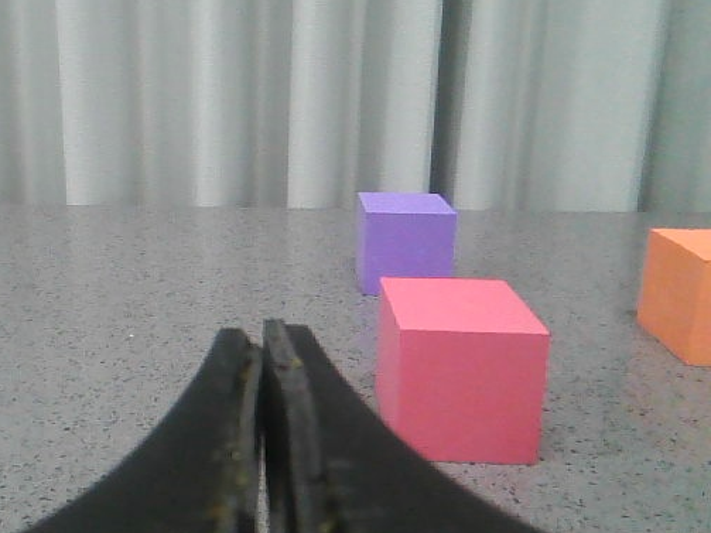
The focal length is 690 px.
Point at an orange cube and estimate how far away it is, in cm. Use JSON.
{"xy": [674, 301], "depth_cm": 39.3}
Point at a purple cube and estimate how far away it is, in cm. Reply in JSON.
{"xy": [404, 231], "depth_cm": 46.5}
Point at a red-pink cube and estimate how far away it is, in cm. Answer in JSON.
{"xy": [461, 379], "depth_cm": 28.2}
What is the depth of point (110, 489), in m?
0.069
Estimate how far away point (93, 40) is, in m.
0.679
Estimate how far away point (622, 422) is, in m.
0.323
